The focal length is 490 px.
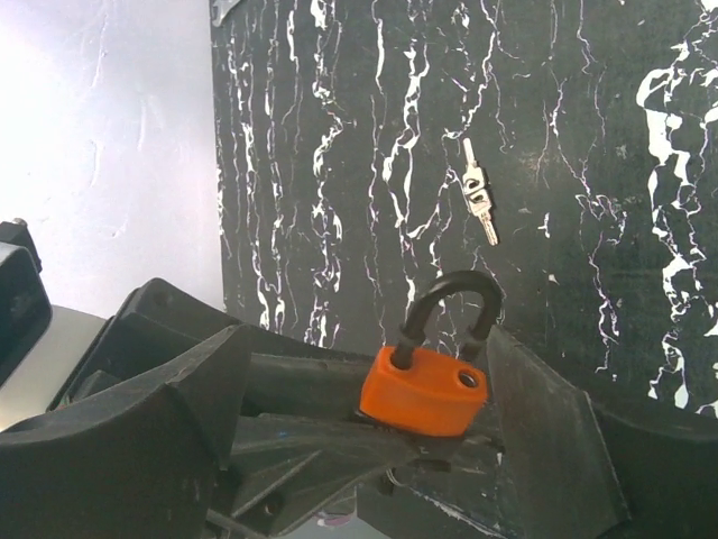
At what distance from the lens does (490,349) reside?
0.136m

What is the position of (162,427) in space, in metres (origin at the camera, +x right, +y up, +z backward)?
(-0.034, -0.028, -0.086)

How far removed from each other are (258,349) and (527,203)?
0.212 meters

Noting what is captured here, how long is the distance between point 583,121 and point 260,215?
0.408 meters

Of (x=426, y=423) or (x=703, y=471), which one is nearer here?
(x=703, y=471)

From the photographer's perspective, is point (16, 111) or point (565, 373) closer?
point (565, 373)

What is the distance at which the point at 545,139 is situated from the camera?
312 millimetres

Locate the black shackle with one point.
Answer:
[451,305]

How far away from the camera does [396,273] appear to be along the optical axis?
0.428 metres

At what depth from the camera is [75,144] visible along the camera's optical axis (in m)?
0.635

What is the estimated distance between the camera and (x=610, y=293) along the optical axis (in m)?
0.286

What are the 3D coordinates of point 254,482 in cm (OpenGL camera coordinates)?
(-4.2, -8.4, -19.3)

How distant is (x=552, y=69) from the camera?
1.001 ft

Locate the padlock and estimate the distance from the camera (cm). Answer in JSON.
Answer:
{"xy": [424, 389], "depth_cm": 16.8}

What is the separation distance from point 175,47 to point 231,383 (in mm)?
711

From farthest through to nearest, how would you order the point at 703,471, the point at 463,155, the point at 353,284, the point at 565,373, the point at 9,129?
the point at 9,129 > the point at 353,284 > the point at 463,155 > the point at 565,373 > the point at 703,471

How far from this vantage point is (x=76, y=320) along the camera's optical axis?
19.6 centimetres

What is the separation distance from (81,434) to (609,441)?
0.076m

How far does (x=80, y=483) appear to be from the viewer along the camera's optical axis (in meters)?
0.062
